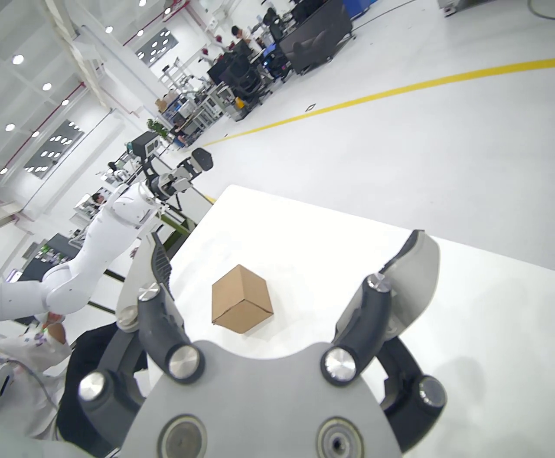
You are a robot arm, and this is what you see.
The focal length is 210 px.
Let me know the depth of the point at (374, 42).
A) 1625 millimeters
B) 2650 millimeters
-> B
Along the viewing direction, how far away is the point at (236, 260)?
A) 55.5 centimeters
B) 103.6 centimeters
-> A
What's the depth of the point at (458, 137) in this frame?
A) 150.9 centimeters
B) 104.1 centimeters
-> B
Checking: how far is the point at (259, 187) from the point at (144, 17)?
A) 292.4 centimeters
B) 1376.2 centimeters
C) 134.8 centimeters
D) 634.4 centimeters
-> D
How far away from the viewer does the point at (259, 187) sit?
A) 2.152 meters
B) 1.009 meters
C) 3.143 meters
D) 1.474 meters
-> A
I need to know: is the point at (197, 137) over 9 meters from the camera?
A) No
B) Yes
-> A
